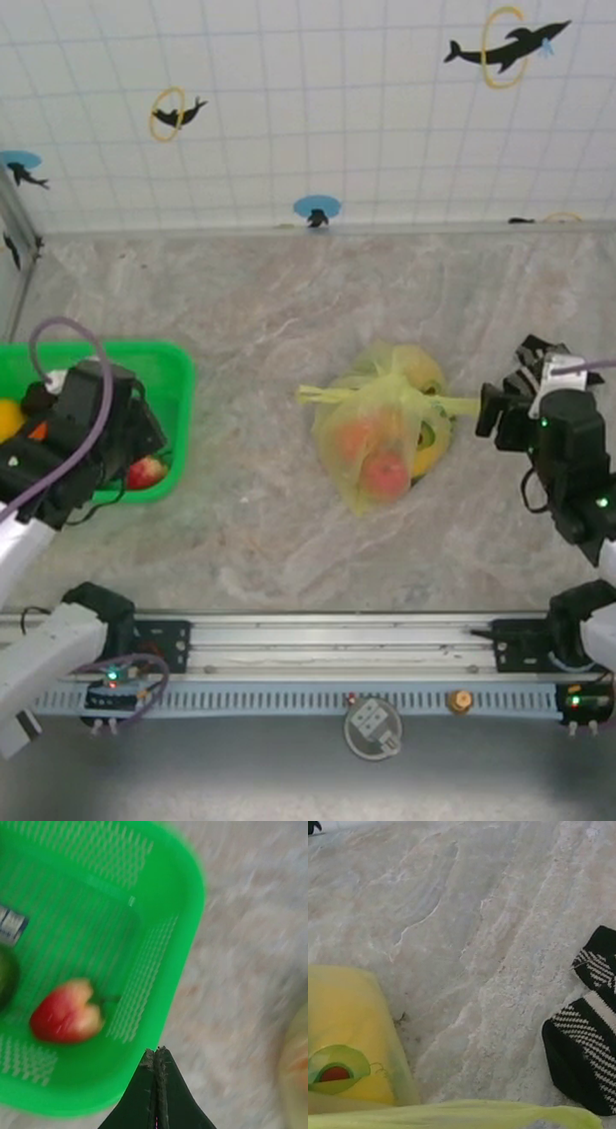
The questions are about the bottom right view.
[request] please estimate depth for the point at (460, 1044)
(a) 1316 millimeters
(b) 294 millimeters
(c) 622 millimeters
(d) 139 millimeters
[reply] (b) 294 millimeters
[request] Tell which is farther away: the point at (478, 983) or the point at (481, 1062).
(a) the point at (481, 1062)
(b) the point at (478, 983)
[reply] (b) the point at (478, 983)
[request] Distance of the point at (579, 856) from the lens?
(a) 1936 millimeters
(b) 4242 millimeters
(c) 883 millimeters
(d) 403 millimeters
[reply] (d) 403 millimeters
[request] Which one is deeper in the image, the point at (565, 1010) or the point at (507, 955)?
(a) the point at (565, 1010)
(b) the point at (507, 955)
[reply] (b) the point at (507, 955)
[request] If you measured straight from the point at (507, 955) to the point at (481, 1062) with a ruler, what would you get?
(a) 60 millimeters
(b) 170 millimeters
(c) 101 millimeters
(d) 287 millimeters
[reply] (c) 101 millimeters
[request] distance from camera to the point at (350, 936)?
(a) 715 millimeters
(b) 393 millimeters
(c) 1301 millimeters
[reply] (b) 393 millimeters
